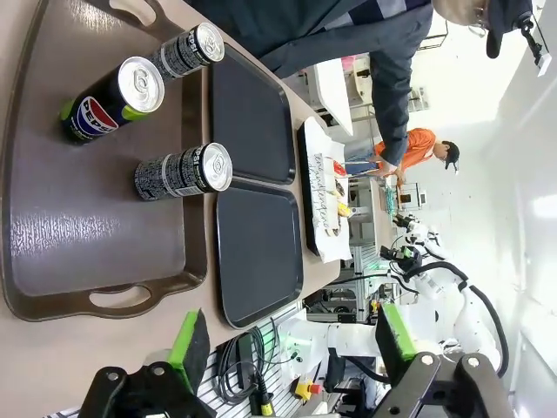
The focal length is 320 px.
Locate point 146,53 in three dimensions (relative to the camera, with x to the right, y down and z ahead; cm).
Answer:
(-18.7, -22.8, 38.3)

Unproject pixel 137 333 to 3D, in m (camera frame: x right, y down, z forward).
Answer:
(-0.173, 0.146, 0.341)

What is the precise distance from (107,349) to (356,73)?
394.9 cm

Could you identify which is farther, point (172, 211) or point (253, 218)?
point (253, 218)

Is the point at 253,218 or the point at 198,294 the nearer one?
the point at 198,294

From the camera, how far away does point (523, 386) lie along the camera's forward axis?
6.981 ft

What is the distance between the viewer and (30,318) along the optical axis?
8.13 inches

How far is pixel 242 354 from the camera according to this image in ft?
2.525

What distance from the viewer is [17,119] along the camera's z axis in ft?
0.723

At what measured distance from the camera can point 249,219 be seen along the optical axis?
60.4 centimetres

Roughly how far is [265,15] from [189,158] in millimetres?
525

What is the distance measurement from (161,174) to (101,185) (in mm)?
73

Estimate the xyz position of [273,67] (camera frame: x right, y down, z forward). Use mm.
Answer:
(-12, -383, 769)

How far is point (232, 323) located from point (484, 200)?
415.4 cm

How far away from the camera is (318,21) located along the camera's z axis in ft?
2.100

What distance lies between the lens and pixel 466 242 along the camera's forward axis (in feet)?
12.129

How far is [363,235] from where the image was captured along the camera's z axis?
7.732 ft

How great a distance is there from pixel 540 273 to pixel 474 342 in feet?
7.708

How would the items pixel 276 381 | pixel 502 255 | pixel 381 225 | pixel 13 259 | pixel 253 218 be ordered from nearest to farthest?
pixel 13 259
pixel 253 218
pixel 276 381
pixel 381 225
pixel 502 255

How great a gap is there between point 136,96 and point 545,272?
3236mm

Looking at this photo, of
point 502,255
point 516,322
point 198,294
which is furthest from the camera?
point 502,255

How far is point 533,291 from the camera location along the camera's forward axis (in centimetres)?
230.0

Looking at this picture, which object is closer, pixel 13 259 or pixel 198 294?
pixel 13 259
